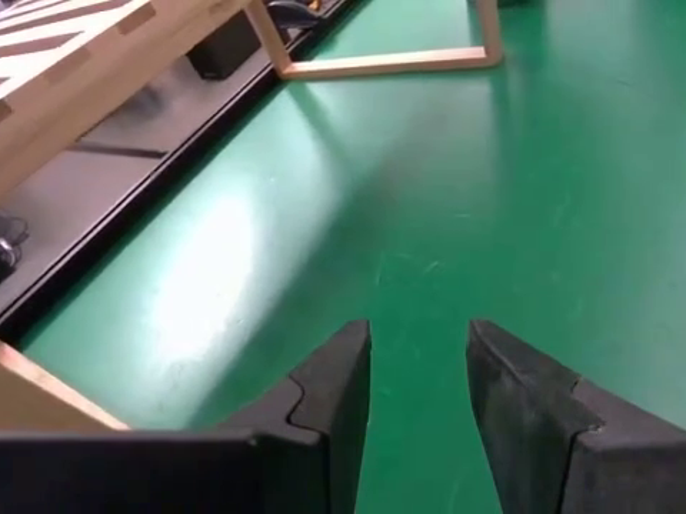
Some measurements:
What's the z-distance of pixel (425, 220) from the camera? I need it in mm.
From where the picture was taken, pixel (425, 220) is about 287 millimetres away.

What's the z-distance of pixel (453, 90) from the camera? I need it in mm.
From where the picture was taken, pixel (453, 90) is about 380 millimetres away.

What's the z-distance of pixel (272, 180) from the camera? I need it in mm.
From where the picture was taken, pixel (272, 180) is about 393 millimetres away.

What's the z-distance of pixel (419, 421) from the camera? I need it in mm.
From where the picture was taken, pixel (419, 421) is about 199 millimetres away.

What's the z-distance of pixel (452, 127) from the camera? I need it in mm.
From where the picture was taken, pixel (452, 127) is about 345 millimetres away.

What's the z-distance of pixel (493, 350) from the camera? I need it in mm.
From where the picture was taken, pixel (493, 350) is about 83 millimetres away.

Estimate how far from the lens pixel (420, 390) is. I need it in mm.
The distance from the camera to pixel (420, 390) is 209 millimetres.

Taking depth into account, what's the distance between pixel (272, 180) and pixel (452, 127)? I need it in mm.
Pixel (272, 180) and pixel (452, 127) sit about 153 millimetres from each other.

